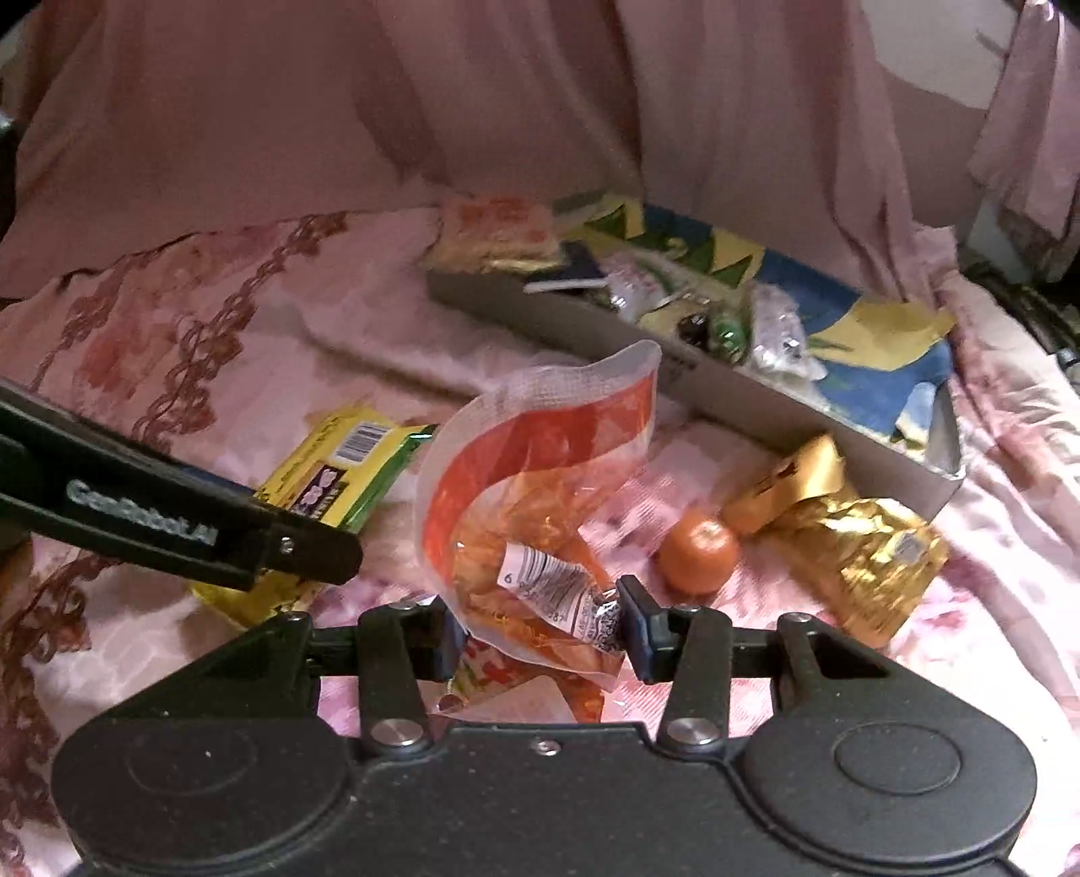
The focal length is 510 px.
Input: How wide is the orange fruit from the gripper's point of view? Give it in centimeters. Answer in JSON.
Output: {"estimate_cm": 3.8}
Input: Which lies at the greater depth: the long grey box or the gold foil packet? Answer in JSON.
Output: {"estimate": "long grey box"}
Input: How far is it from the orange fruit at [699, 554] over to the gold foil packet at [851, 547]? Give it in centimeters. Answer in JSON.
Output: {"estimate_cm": 7.7}
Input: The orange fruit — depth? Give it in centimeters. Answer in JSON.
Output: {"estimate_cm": 20.3}
